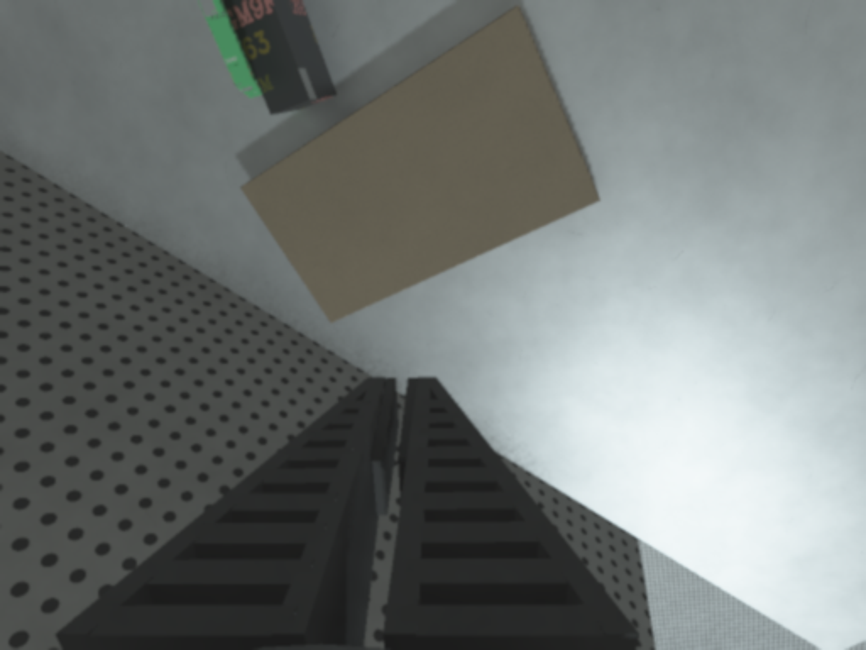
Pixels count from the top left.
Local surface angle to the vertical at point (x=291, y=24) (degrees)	0 degrees
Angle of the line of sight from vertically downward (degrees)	30 degrees
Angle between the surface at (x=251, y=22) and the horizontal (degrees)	0 degrees
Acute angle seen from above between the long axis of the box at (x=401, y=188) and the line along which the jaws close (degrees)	28 degrees
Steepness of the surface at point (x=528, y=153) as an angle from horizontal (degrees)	0 degrees
